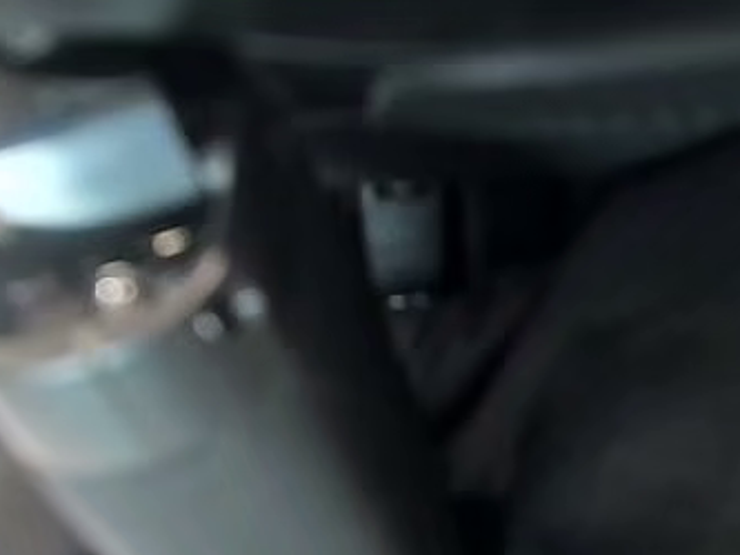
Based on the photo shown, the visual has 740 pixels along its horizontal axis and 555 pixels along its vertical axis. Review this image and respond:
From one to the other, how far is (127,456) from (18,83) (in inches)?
1.55

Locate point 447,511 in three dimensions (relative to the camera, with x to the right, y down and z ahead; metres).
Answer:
(0.012, 0.035, 0.098)

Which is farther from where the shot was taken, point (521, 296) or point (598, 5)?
point (521, 296)

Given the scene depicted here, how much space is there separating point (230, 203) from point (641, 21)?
4.8cm

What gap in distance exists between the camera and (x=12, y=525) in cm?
17.6

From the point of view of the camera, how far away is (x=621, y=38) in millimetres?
72

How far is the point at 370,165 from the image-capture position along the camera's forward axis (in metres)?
0.10

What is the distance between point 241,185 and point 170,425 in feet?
0.09

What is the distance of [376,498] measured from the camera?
0.09m

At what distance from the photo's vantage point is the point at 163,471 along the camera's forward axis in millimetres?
79

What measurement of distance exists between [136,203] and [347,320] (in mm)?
26

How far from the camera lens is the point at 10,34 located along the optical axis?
77 mm

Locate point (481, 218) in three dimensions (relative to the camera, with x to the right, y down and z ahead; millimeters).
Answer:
(20, -11, 123)

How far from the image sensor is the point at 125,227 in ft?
0.26

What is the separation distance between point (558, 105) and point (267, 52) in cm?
3.5

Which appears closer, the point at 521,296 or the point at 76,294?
the point at 76,294

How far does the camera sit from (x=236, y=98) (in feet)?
0.26

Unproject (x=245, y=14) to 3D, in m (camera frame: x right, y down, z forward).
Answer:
(-0.011, -0.025, 0.072)

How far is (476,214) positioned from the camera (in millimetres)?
124

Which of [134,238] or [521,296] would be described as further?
[521,296]

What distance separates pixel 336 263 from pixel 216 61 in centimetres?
2.5
